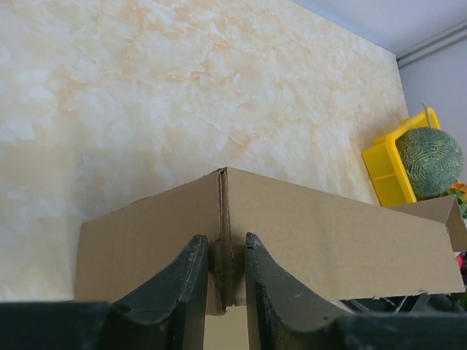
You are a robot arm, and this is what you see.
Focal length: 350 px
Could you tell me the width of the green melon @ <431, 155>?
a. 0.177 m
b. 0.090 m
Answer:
b.
